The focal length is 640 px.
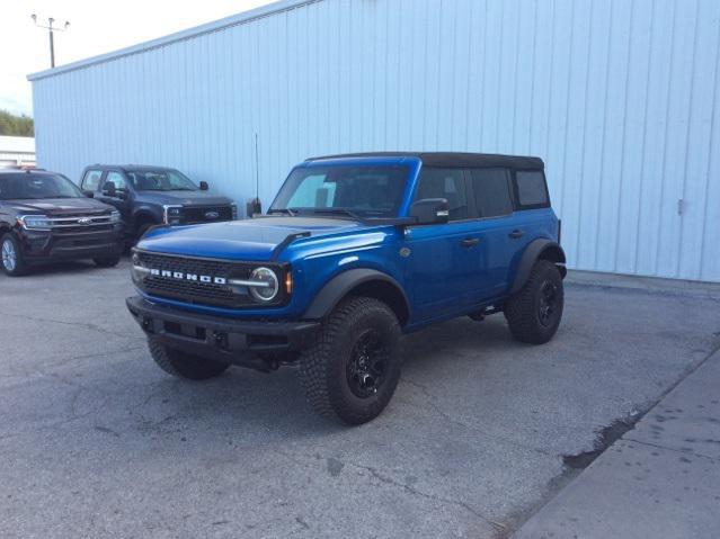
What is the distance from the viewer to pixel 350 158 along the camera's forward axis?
544 cm

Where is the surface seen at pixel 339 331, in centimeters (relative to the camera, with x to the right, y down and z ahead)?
(-13, 39, 403)

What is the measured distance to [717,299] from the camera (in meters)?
8.42

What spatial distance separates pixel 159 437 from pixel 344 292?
1531 mm

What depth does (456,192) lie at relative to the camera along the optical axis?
5.41m

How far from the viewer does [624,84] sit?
377 inches

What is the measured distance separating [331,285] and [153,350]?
6.00 feet

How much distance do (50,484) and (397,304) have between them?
8.05 feet

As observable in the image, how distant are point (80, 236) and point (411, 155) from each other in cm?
757

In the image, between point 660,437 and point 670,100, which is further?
point 670,100

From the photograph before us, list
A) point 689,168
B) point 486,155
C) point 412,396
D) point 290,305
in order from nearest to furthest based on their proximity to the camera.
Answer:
point 290,305 → point 412,396 → point 486,155 → point 689,168

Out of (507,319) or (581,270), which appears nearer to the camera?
(507,319)

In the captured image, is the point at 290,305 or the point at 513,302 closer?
the point at 290,305

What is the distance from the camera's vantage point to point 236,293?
3.98m

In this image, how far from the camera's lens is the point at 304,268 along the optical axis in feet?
12.8

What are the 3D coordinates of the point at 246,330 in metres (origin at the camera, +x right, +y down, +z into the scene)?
(-0.68, 0.37, 3.87)

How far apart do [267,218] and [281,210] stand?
224 millimetres

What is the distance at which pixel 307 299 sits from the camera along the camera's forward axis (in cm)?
394

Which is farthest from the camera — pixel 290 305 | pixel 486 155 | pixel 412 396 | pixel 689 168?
pixel 689 168

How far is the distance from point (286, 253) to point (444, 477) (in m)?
1.58

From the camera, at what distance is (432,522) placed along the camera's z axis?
3.13 m

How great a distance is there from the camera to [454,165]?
17.8ft

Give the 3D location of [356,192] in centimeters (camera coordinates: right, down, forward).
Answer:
(-3, -61, 515)
